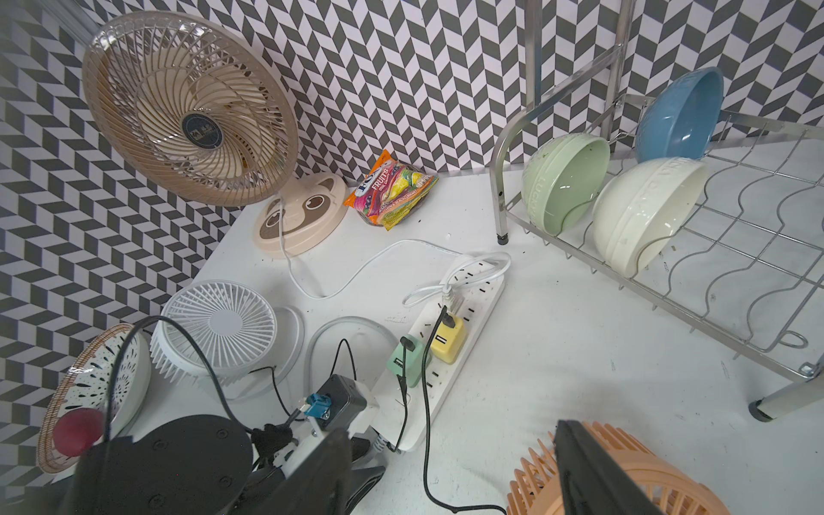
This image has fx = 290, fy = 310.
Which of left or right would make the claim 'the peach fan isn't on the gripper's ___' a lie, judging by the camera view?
right
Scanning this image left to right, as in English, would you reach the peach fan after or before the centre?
after
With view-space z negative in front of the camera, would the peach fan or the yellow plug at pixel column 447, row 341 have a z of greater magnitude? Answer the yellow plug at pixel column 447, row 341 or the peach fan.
the yellow plug
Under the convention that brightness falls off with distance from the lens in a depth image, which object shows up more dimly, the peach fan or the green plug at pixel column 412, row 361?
the green plug
